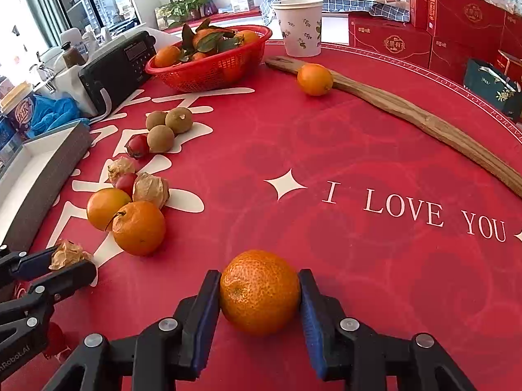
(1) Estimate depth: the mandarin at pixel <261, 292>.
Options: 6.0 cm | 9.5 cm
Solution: 9.5 cm
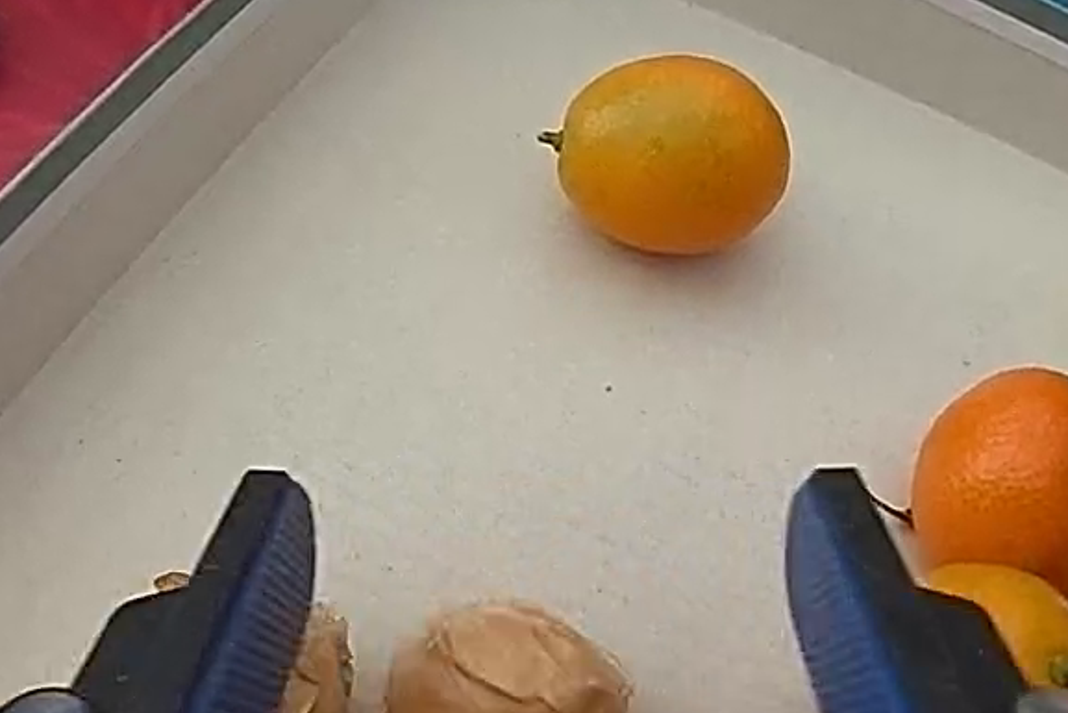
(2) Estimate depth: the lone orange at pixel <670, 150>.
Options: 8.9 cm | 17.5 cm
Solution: 17.5 cm
